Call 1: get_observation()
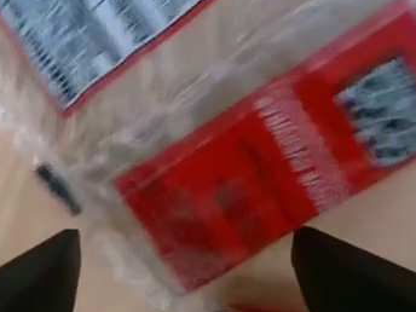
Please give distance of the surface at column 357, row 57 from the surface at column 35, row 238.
0.106 m

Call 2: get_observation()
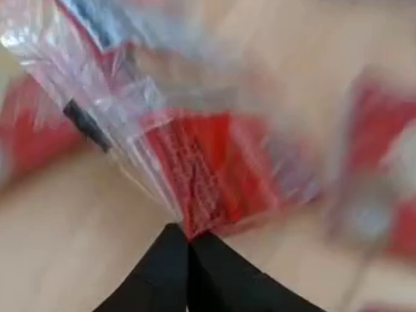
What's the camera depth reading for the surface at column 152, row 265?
0.076 m

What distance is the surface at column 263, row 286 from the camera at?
0.070 m

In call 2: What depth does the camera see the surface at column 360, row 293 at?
0.227 m

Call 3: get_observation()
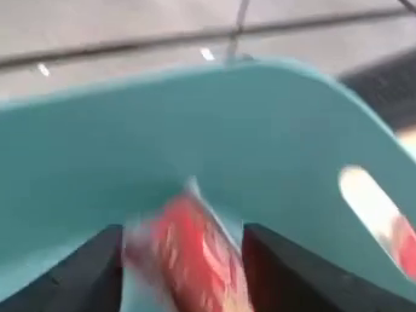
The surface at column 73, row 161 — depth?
0.180 m

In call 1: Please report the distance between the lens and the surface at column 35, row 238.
0.120 m

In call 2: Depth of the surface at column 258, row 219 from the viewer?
0.222 m

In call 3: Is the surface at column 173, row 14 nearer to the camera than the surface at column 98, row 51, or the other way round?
The surface at column 98, row 51

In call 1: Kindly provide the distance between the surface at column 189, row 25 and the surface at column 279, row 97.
0.033 m

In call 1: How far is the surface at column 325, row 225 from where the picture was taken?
0.124 m

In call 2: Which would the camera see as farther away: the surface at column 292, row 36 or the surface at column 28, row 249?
The surface at column 292, row 36

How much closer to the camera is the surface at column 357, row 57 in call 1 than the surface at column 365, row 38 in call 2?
0.204 m

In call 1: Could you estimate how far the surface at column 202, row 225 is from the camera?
0.110 m

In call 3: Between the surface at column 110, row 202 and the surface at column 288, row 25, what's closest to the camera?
The surface at column 110, row 202

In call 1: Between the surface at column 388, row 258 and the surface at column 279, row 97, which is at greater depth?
The surface at column 388, row 258

